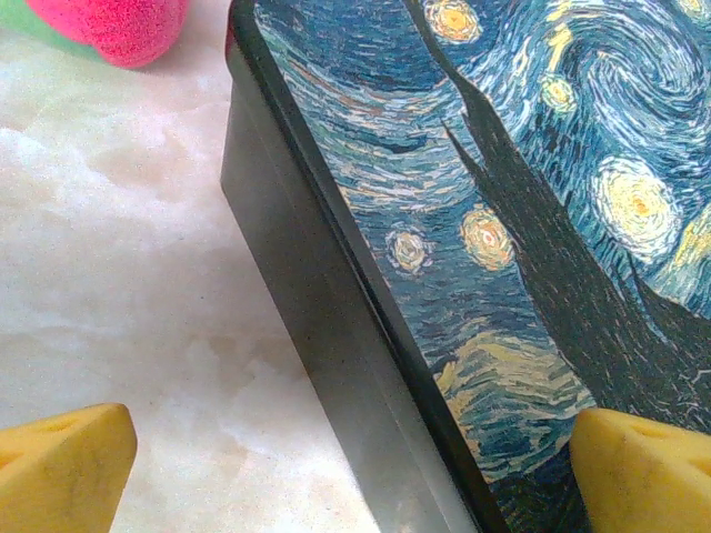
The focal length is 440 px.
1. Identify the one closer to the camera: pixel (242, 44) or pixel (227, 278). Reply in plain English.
pixel (242, 44)
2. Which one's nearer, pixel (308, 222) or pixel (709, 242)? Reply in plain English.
Going with pixel (308, 222).
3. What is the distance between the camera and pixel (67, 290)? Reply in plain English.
It's about 147 mm away.
